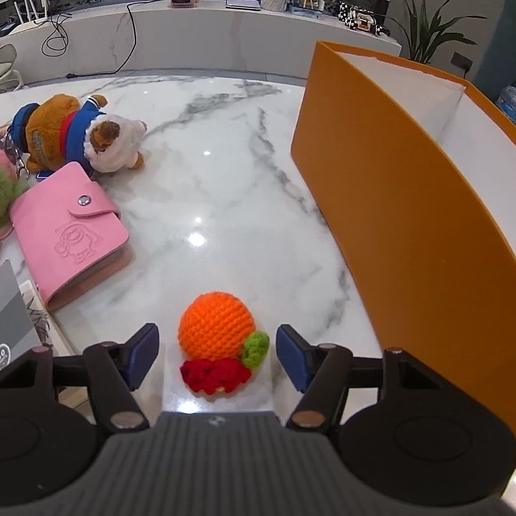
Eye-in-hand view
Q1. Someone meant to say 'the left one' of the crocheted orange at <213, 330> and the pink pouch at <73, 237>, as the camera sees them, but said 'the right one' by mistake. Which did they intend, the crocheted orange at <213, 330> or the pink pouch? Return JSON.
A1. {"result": "the pink pouch"}

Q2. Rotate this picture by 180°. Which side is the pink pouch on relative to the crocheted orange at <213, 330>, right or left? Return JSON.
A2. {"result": "right"}

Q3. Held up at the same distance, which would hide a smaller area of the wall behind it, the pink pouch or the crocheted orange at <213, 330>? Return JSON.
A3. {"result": "the crocheted orange"}

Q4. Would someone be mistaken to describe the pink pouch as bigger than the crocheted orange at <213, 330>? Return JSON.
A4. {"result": "no"}

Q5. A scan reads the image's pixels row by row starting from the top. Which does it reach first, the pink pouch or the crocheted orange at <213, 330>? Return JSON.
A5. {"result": "the pink pouch"}

